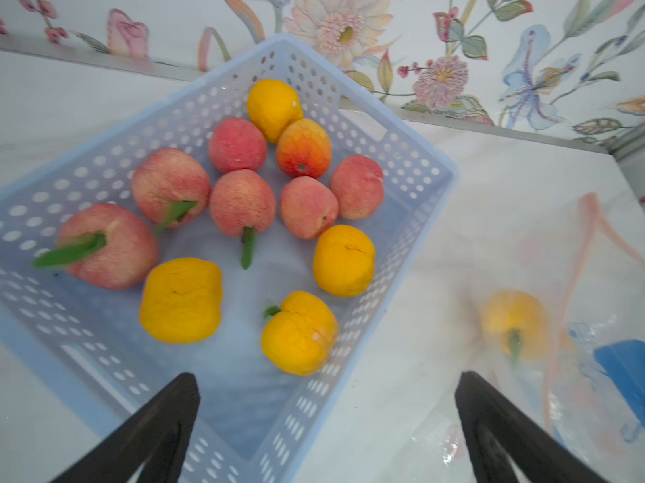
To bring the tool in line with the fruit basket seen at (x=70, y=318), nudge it left.
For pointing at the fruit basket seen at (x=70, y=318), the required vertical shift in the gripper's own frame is down.
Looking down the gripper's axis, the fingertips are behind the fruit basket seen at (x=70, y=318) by 9 centimeters.
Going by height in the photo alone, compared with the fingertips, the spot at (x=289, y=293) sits higher.
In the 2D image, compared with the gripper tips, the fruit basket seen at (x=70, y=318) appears higher.
